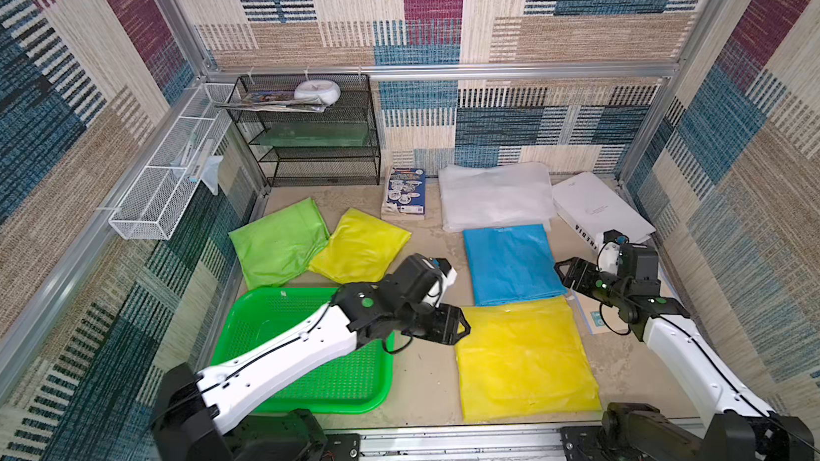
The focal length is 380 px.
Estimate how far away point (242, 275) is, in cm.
100.4
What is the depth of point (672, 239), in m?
1.031
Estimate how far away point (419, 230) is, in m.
1.110
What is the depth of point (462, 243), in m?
1.068
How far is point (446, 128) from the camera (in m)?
1.123
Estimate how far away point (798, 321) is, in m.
0.683
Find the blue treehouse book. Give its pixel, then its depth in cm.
(406, 188), 117.1 cm
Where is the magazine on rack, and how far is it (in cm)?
(272, 100), 94.4 cm
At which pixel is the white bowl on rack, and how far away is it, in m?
(329, 91), 0.897 m
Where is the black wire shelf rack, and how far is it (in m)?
(314, 130), 1.084 m
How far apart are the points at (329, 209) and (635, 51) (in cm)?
93.3
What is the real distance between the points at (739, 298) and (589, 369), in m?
0.353
